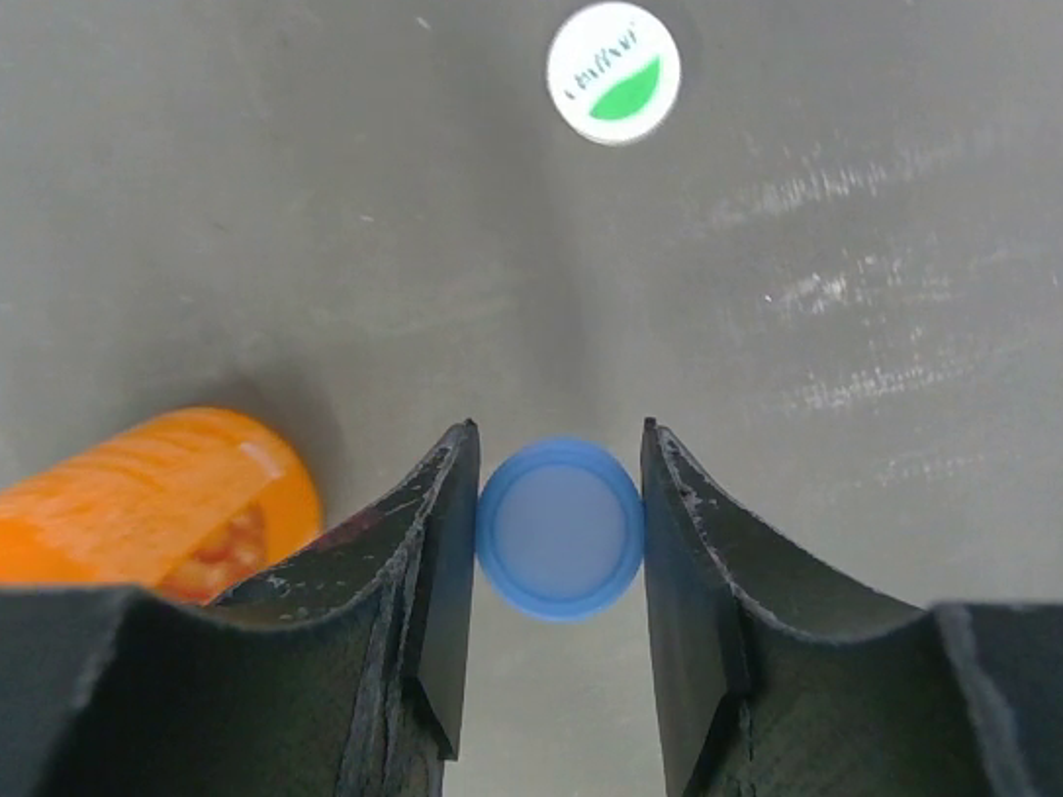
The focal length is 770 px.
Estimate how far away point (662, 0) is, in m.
0.19
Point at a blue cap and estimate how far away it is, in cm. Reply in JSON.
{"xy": [560, 527], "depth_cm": 13.9}
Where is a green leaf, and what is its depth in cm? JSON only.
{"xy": [631, 93], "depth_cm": 18.6}
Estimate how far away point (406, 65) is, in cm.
19.7
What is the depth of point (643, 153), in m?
0.20
